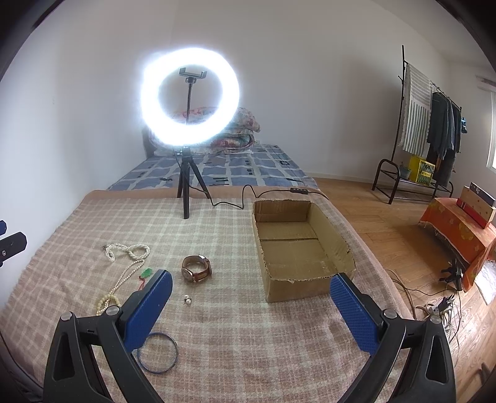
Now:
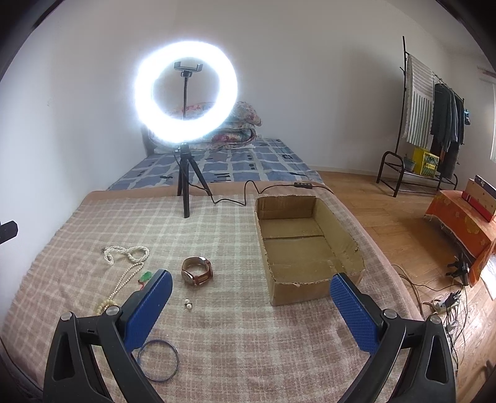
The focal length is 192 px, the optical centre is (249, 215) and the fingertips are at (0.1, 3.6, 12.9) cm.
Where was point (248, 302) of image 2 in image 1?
[245, 298]
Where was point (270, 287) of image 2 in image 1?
[265, 284]
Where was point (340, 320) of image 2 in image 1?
[332, 317]
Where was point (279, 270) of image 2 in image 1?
[274, 269]
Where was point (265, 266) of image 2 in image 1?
[261, 265]
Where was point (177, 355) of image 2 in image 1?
[176, 348]
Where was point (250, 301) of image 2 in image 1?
[247, 298]
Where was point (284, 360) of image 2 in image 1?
[279, 354]
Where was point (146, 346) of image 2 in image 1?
[146, 340]
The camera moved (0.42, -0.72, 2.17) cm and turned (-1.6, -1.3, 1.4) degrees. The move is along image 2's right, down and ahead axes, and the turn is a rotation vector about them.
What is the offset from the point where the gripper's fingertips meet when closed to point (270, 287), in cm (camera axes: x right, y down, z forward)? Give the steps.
Match in image 1: (265, 284)
Lens distortion: small
Corrected for the turn = (265, 284) rotated by (1.6, 1.3, -1.4) degrees = (271, 278)
Disparity in y = 278 - 287 = -9 px, too small to triangulate
Depth: about 29.2 cm
Right of the camera: about 3.3 cm
Down from the camera: about 11.5 cm
Offset = (right, down, depth) - fingertips = (3.3, 11.5, 29.2) - (0.1, 3.6, 12.9) = (3.2, 7.9, 16.3) cm
If I closed now, would that point be between the fingertips? no
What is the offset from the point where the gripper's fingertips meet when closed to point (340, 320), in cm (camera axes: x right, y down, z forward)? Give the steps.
Match in image 1: (332, 317)
Lens distortion: too large to triangulate
Depth: about 25.0 cm
Right of the camera: about 14.7 cm
Down from the camera: about 17.0 cm
Offset = (right, down, depth) - fingertips = (14.7, 17.0, 25.0) - (0.1, 3.6, 12.9) = (14.6, 13.4, 12.1) cm
If I closed now, would that point be between the fingertips? no
